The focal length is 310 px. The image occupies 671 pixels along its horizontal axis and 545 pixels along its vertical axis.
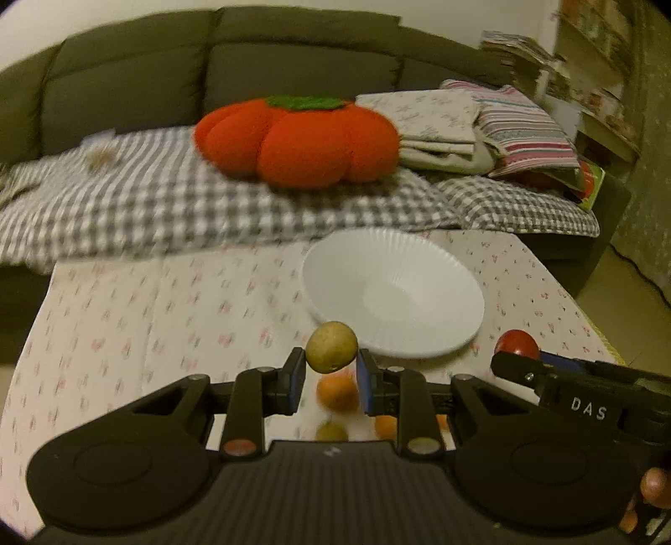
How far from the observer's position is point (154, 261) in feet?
1.23

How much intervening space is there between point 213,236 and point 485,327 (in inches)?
14.74

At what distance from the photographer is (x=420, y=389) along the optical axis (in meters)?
0.09

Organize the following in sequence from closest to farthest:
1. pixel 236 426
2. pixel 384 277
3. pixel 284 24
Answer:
pixel 236 426, pixel 384 277, pixel 284 24

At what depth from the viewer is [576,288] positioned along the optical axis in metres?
0.87

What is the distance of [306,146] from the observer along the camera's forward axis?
39.6cm

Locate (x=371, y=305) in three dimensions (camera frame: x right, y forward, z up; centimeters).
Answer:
(4.6, 36.0, -2.7)

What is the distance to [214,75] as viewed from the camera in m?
0.71

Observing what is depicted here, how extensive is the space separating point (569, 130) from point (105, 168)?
175.7cm

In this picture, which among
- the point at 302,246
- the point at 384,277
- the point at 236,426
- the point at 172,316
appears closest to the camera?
the point at 236,426

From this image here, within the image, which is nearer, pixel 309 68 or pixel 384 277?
pixel 384 277

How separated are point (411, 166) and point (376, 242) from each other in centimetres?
33.4

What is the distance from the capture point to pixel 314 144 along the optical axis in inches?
15.75

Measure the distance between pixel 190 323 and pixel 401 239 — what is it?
0.947 feet

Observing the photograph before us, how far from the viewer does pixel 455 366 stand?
305 mm

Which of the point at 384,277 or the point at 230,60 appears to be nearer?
the point at 384,277

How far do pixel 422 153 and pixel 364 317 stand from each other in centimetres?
46.2

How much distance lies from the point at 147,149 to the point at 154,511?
73.8 centimetres

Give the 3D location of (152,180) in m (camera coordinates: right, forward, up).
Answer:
(-0.280, 0.409, 0.158)

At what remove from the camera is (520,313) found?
379 mm

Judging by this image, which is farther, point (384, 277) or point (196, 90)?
point (196, 90)

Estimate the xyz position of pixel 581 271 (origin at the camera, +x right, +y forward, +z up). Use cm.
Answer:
(84.9, 81.3, 3.5)

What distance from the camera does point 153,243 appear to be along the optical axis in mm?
375
